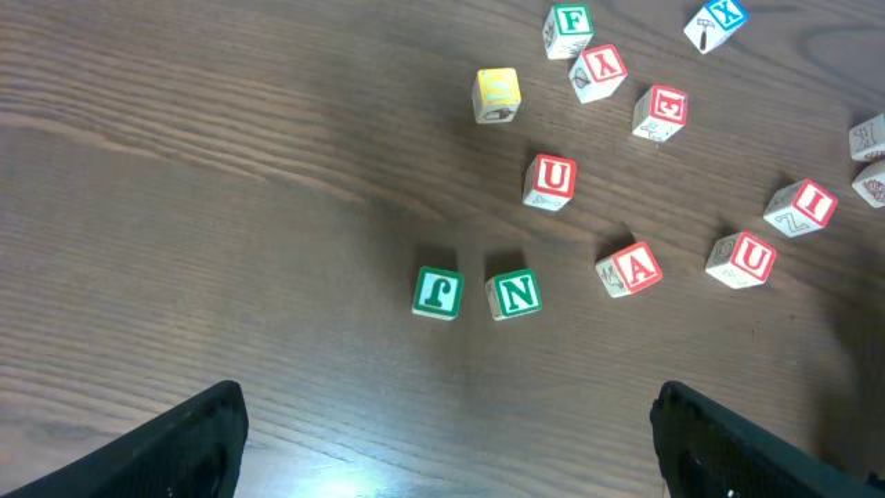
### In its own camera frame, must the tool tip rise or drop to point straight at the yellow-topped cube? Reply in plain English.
Head up to aim at the yellow-topped cube.

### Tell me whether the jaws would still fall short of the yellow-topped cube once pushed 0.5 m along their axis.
No.

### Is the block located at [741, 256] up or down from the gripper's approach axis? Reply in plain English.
It's down in the gripper's frame.

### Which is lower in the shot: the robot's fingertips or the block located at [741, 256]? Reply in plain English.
In the shot, the robot's fingertips appear lower than the block located at [741, 256].

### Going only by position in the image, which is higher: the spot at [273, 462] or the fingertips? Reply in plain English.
In the image, the fingertips appear higher than the spot at [273, 462].

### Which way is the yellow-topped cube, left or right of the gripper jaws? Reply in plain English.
I'd say right.

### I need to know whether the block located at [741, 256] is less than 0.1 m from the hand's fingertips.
No.

